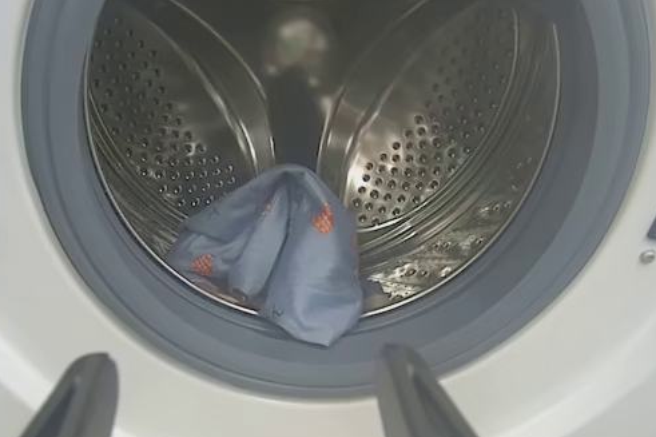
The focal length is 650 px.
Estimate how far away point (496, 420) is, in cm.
42.4
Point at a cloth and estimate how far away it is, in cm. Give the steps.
Position in the image: (278, 251)
Opposite edges: (214, 202), (364, 290)
Size in the image = √((364 − 214)² + (290 − 202)²) = 174 px
True size ≈ 13.2 cm
Depth = focal length × true size ÷ size in the image = 650 × 13.2 ÷ 174 = 49.3 cm
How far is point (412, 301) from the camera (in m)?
0.444
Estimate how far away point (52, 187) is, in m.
0.343
